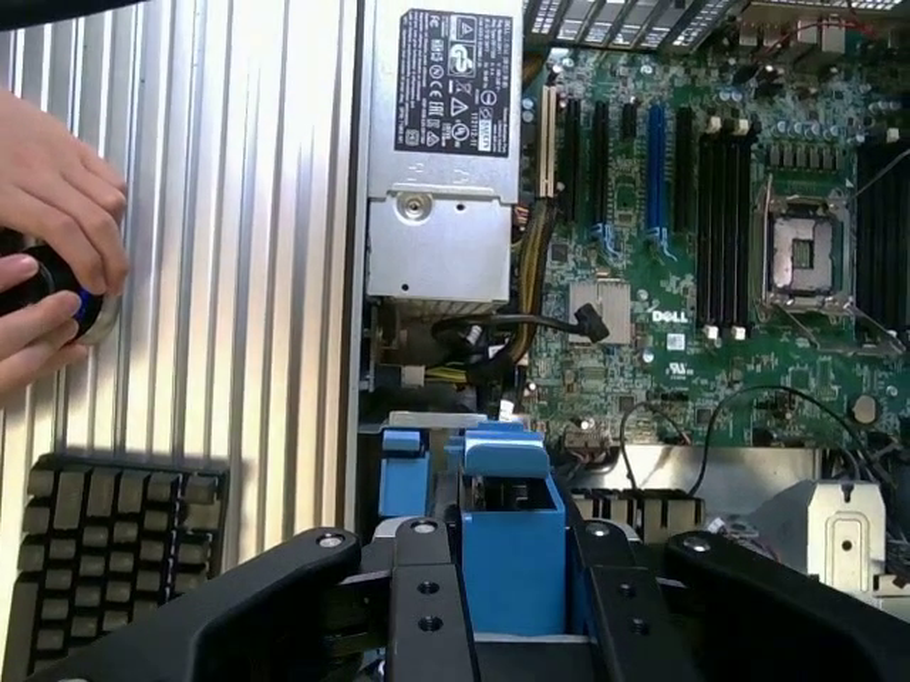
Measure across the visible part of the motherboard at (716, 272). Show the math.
Real size ≈ 26.2 cm
Opposite edges: (716, 53), (716, 405)
Size in pixels = 405 - 53 = 352 px
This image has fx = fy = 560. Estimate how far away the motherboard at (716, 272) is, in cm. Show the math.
Distance from the camera = focal length · real size / size in pixels = 560 · 26.2 / 352 = 41.7 cm
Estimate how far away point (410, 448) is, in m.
0.249
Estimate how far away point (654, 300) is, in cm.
40.6
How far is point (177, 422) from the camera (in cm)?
40.1
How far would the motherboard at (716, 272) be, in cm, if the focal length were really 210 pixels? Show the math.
Distance from the camera = focal length · real size / size in pixels = 210 · 26.2 / 352 = 15.6 cm
